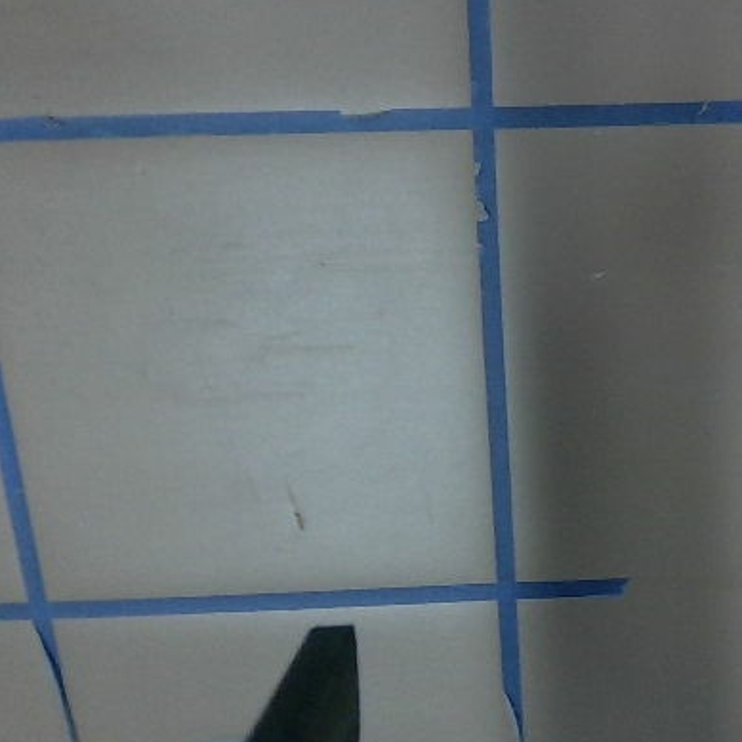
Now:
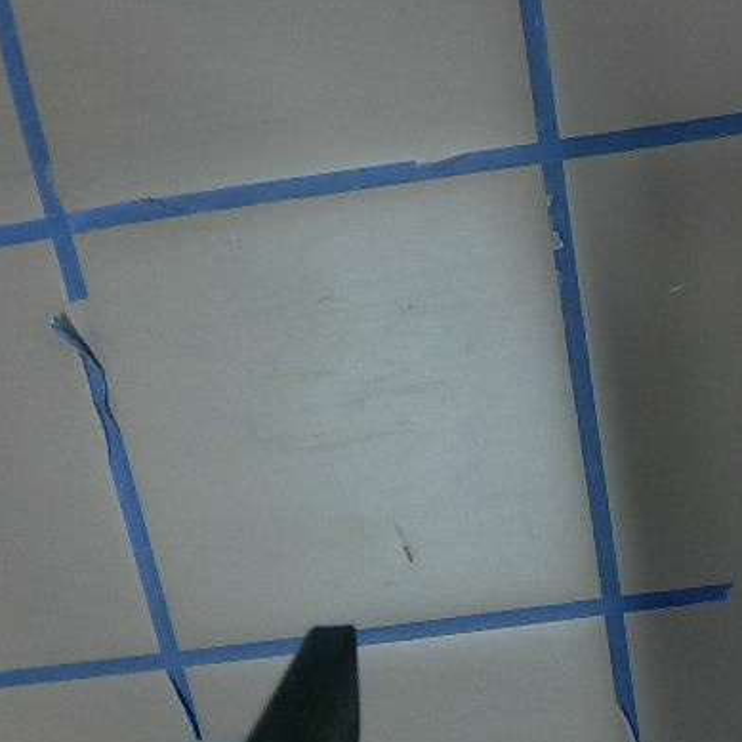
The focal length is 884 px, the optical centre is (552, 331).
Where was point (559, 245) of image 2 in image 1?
[484, 216]
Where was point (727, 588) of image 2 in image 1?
[623, 583]
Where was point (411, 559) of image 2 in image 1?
[301, 527]
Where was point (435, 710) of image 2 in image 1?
hidden
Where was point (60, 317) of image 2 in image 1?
out of view
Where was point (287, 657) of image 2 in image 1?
[159, 616]
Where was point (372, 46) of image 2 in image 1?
out of view
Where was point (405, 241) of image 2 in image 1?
[323, 195]
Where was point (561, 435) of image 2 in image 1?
[468, 413]
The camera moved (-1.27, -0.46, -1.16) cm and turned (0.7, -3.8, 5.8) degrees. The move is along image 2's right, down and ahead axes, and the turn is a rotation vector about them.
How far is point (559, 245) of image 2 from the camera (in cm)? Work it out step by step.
Match in image 1: (484, 216)
Lens distortion: small
With the camera's turn undone = (484, 216) rotated by (-0.7, 3.8, -5.8) degrees = (532, 232)
Disparity in x = 532 − 559 = -27 px
Pixels from centre = 532 − 552 = -20 px
Depth = (focal length × move right − pixels from centre × move ahead) / disparity = (884 × (-1.27) − (-20) × (-1.16)) / (-27) = (-1122.68 − 23.2) / (-27) = -1145.88 / (-27) = 42.4 cm
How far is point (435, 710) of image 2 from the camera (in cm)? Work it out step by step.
Match in image 1: hidden, so can't triangulate
Estimated depth ≈ 48.7 cm
